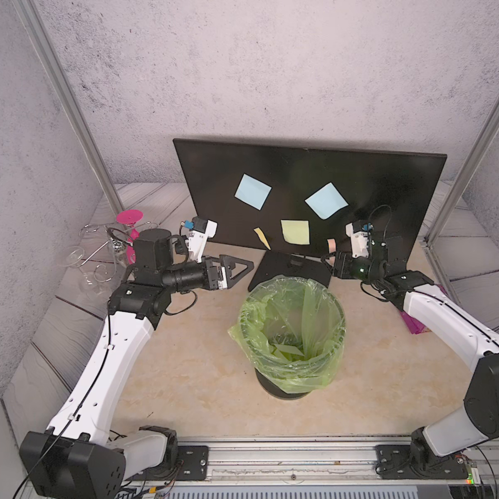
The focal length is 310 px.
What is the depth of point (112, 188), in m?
1.072
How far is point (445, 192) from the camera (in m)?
1.106
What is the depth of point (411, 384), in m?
0.873
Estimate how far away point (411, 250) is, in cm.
81.7
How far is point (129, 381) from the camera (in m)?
0.429
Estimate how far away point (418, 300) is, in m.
0.580
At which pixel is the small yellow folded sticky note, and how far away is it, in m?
(259, 233), 0.920 m
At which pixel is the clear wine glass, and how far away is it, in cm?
(102, 272), 77.9 cm
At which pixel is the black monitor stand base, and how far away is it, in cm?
(275, 264), 114.1 cm
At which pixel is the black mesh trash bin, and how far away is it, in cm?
(283, 396), 85.0 cm
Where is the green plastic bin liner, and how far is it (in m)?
(292, 329), 0.875 m
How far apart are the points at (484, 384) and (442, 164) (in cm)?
41.8
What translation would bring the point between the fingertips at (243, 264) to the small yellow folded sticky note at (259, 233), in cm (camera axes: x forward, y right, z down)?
23.2, 3.1, -9.0
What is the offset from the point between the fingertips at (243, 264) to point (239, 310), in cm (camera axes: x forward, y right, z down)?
3.2, -1.2, 10.5
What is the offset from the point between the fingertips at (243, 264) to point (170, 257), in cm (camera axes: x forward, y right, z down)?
-11.3, -12.6, -1.5
